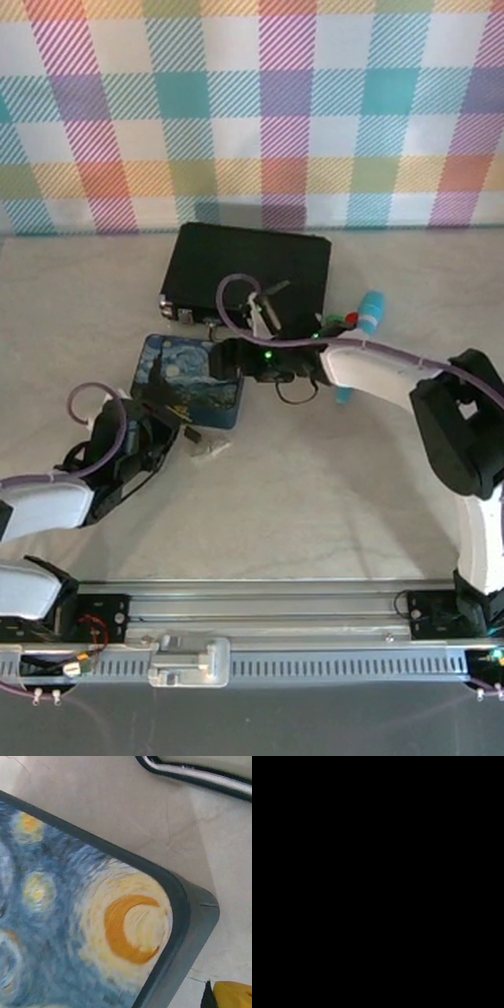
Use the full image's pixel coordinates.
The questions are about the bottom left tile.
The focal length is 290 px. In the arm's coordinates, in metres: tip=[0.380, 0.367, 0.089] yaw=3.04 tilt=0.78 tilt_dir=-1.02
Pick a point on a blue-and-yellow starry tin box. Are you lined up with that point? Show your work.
Blue-and-yellow starry tin box: pixel (23, 904)
Where the gripper would land if it went straight down: (89, 999)
Offset right in the picture ~ -0.026 m
Offset up in the picture ~ 0.031 m
Picture right, in the arm's axes = (cos(yaw), sin(yaw)) = (cos(3.04), sin(3.04)) = (-0.995, 0.101)
Picture up, in the arm's axes = (-sin(yaw), cos(yaw)) = (-0.101, -0.995)
Move = offset right * picture right + offset up * picture up = -0.026 * (-0.995, 0.101) + 0.031 * (-0.101, -0.995) = (0.023, -0.033) m
New position = tip + move = (0.380, 0.367) + (0.023, -0.033) = (0.403, 0.334) m
Length of the move = sqrt(0.023**2 + (-0.033)**2) = 0.040 m
Lined up (within 0.02 m)? 0.040 >= 0.02, so no
